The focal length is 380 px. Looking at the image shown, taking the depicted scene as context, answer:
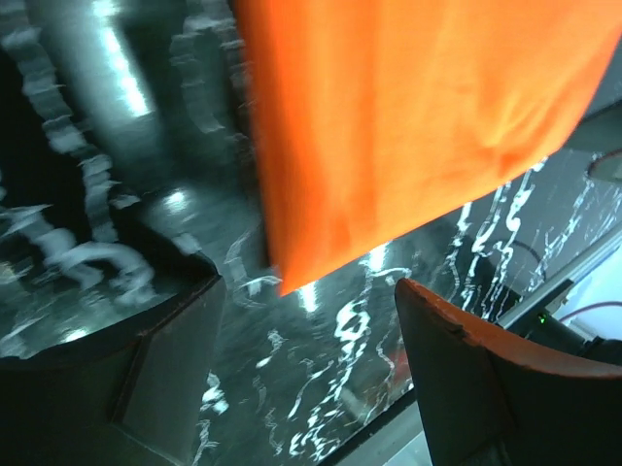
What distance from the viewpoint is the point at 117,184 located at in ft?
0.36

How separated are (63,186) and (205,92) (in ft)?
0.15

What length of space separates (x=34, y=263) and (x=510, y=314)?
19.69 inches

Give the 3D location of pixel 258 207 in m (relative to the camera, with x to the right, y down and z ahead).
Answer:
(-0.021, -0.011, 0.144)

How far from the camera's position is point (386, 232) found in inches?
6.97

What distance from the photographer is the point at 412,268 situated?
24.6 centimetres

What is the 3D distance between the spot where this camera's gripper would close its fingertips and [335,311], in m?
0.07

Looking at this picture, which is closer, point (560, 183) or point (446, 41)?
point (446, 41)

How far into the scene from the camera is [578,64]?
0.19 meters

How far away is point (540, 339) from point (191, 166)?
1.785ft

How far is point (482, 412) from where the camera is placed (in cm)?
7.5

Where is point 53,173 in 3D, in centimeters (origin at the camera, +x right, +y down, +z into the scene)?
(-6.7, -1.7, 9.8)

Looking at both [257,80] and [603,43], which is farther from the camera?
[603,43]

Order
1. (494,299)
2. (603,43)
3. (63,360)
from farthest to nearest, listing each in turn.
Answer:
(494,299)
(603,43)
(63,360)

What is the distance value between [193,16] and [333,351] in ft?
0.66

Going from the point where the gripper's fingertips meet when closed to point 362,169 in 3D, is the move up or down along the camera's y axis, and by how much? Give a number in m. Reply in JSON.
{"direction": "up", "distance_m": 0.045}

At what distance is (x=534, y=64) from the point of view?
0.558ft

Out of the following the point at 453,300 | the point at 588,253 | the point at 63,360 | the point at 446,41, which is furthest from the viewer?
the point at 588,253

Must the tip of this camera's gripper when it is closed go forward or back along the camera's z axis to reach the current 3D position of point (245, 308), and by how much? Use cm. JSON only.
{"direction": "forward", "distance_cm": 2.1}

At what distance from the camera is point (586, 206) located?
41.2 cm

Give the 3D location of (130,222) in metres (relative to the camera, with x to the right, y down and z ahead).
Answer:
(-0.056, -0.004, 0.117)

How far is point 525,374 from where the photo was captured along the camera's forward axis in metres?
0.06

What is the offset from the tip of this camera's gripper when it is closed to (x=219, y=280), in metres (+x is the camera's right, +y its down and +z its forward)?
(-0.034, -0.002, -0.003)

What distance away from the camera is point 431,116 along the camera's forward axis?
0.15m

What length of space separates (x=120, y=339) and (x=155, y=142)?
2.21 inches

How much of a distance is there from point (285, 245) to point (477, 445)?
0.310 ft
